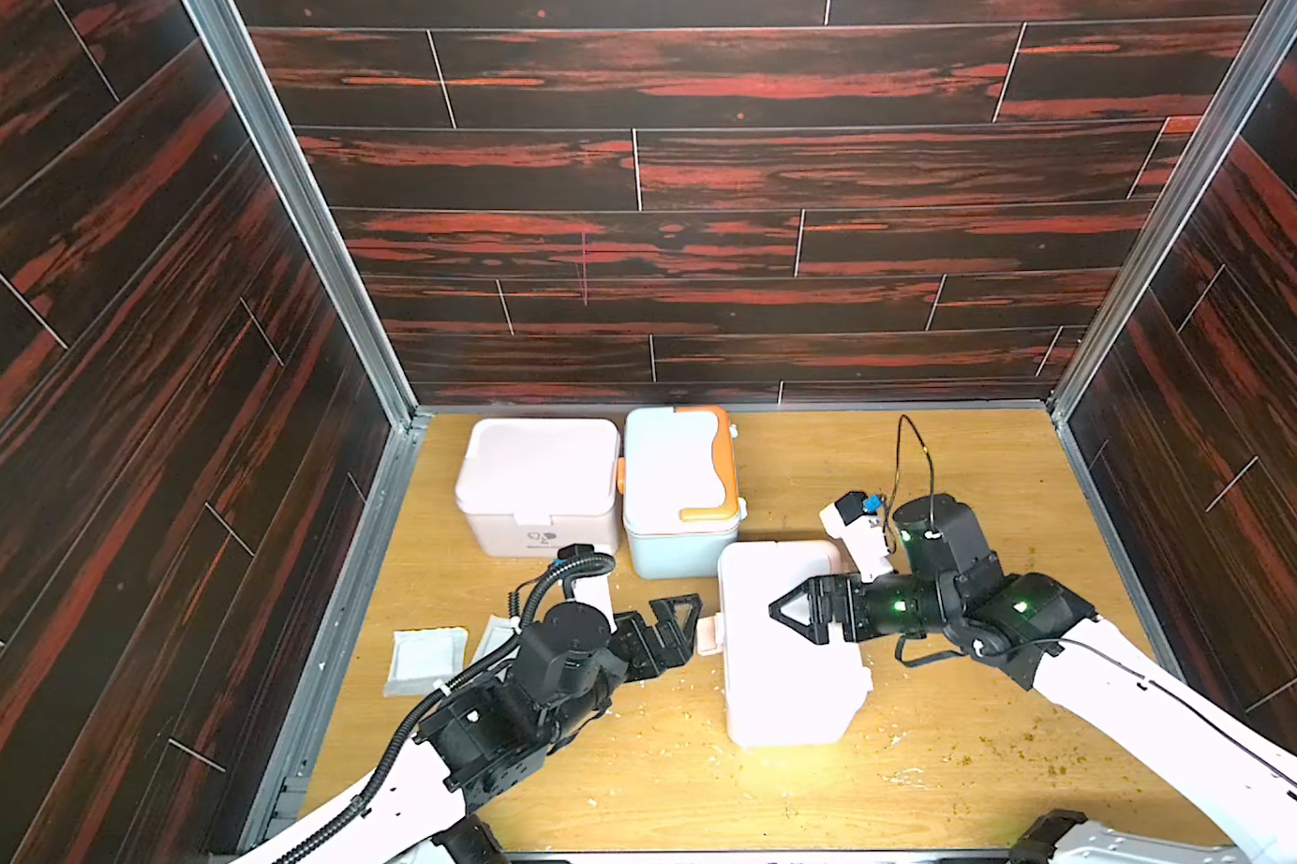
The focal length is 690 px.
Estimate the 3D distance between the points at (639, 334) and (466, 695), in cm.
69.1
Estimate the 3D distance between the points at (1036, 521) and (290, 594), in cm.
110.3
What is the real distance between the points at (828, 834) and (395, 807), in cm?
51.5
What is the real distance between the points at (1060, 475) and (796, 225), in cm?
60.6
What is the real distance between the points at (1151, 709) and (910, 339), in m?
0.77
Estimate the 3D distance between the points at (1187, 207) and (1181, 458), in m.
0.34
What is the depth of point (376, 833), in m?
0.48
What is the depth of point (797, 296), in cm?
105.3
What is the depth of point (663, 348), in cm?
115.1
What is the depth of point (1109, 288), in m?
1.06
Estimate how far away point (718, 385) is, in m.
1.22
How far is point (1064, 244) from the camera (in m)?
1.00
